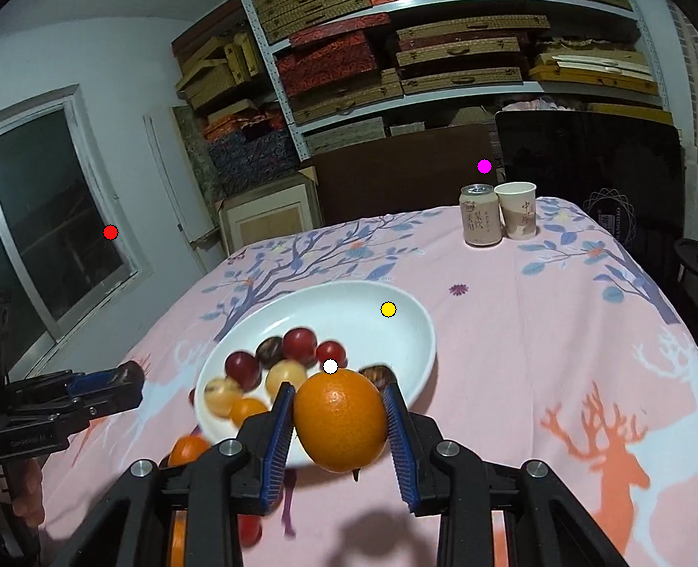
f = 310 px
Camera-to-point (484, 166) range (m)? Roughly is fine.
Roughly 1.15 m

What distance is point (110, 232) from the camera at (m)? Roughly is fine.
Roughly 1.18 m

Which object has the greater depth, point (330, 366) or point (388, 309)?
Point (388, 309)

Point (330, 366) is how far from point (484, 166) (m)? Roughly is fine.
Roughly 1.20 m

